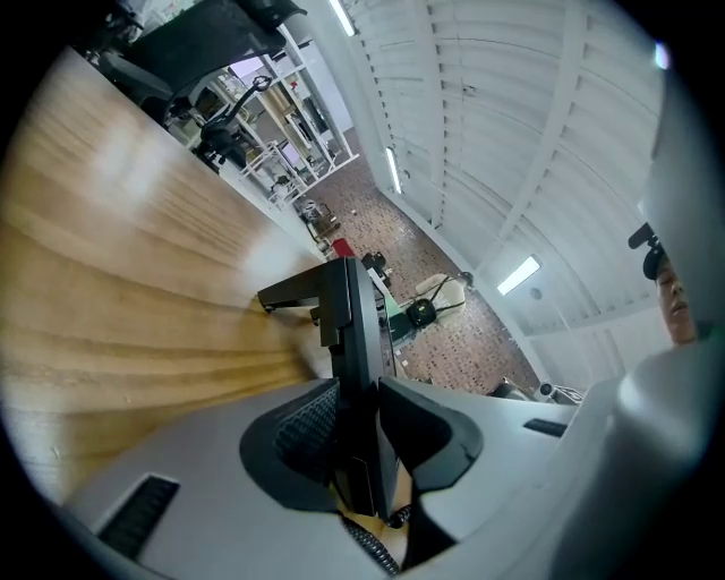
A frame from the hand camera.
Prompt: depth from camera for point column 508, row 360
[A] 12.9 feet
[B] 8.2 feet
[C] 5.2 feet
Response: B

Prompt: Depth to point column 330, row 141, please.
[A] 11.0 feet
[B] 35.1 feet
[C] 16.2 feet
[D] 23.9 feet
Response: A

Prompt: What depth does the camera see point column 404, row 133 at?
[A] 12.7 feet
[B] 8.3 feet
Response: B

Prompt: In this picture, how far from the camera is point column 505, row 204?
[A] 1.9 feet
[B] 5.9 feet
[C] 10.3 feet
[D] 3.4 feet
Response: B

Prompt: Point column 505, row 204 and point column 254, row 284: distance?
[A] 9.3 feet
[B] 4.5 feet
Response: A

